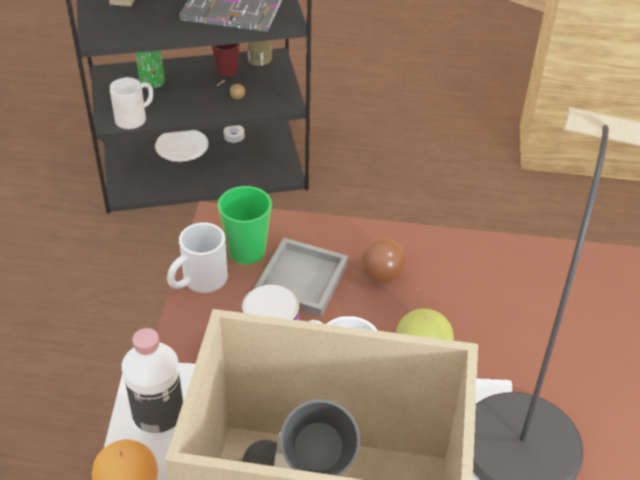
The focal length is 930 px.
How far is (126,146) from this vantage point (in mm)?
2711

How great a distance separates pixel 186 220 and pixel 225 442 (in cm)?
139.2

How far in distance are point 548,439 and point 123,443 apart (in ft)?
1.735

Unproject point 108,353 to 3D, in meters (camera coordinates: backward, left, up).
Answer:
(-2.188, 0.498, -0.267)

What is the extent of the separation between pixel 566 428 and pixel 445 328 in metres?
0.200

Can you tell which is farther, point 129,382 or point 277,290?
point 277,290

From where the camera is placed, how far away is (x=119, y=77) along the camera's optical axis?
2.531 metres

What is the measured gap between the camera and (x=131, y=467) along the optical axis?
1.080 m

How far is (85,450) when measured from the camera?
1998 millimetres

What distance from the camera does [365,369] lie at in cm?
107.3

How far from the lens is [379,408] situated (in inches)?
44.13

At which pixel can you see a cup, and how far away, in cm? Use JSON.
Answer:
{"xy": [245, 234], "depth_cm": 135.7}

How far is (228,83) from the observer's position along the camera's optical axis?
252.2 centimetres

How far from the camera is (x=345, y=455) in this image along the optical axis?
102.3 centimetres

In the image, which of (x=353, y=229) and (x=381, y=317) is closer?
(x=381, y=317)

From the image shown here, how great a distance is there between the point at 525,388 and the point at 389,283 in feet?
0.847

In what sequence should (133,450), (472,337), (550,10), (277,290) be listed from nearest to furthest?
1. (133,450)
2. (277,290)
3. (472,337)
4. (550,10)

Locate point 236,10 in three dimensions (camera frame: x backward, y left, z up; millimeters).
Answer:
(-2291, 206, 566)
